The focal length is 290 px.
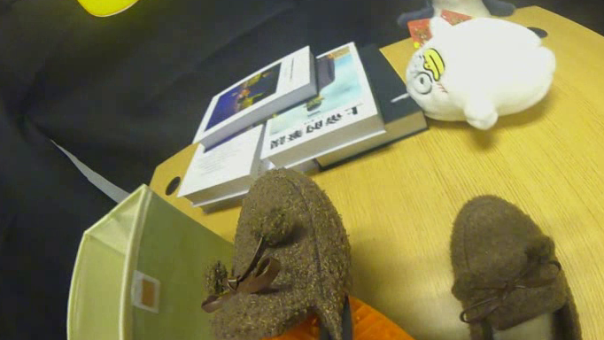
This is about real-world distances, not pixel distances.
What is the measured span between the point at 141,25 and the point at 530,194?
77.3 cm

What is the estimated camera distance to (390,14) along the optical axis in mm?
514

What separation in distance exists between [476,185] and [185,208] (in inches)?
19.57

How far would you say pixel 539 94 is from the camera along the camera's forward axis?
0.748ft

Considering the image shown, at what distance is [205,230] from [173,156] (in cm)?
51.7

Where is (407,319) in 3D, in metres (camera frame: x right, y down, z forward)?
(0.094, 0.158, 0.215)

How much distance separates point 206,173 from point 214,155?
1.47 inches

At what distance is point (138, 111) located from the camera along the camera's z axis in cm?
64.8

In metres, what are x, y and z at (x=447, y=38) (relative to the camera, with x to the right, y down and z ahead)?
(0.168, -0.186, 0.275)

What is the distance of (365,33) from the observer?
1.815ft

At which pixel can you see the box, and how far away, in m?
(134, 297), 0.180 m

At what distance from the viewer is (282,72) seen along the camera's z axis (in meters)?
0.445

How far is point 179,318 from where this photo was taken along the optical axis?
213 mm

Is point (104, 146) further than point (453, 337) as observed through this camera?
Yes

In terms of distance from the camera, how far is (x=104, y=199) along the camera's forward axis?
2.582 feet

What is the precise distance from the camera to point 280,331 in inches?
3.94

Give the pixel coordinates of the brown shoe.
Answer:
[284,258]

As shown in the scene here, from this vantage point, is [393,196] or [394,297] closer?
[394,297]

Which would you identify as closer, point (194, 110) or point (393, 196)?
point (393, 196)
